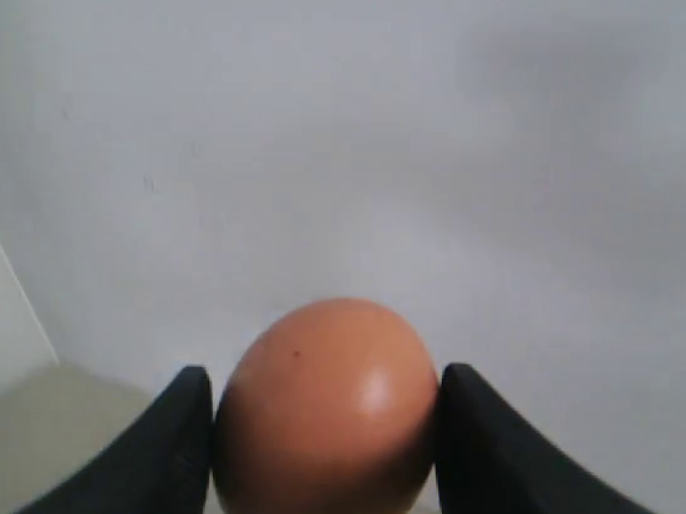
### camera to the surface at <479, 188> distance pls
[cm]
34.4 centimeters

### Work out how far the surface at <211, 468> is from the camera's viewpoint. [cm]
11.3 centimeters

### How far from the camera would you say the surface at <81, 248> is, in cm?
74.8 centimeters

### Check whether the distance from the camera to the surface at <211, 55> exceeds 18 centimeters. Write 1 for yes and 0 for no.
1

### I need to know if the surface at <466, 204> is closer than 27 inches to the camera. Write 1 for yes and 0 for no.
1

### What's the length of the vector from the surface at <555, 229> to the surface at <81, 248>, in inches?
23.8 inches

